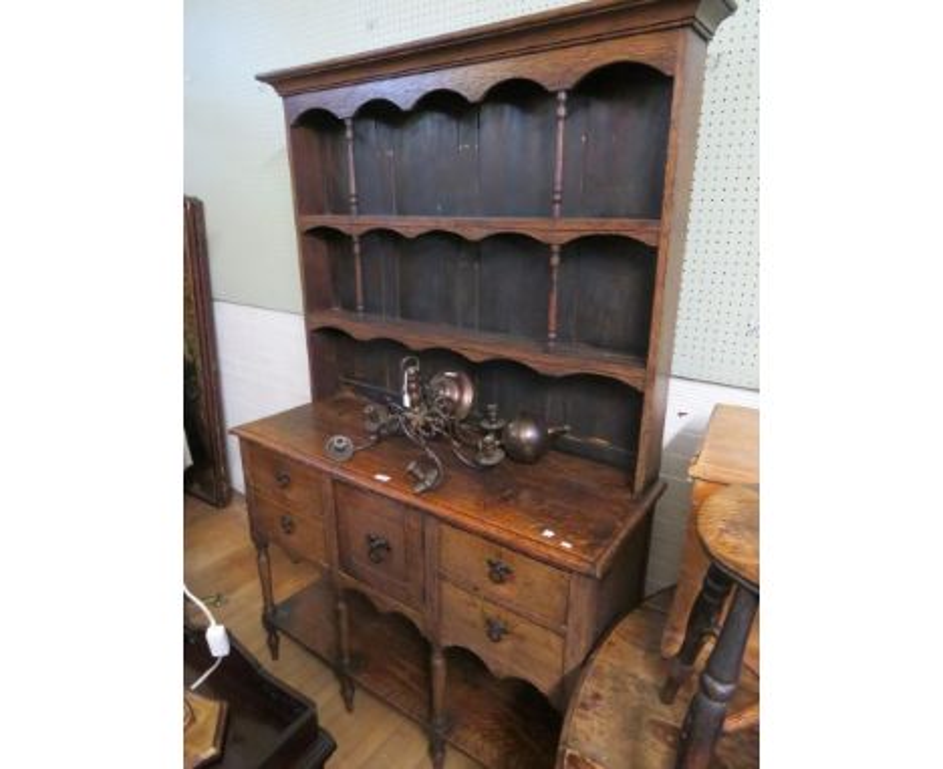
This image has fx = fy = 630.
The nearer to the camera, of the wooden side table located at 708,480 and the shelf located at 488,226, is the wooden side table.
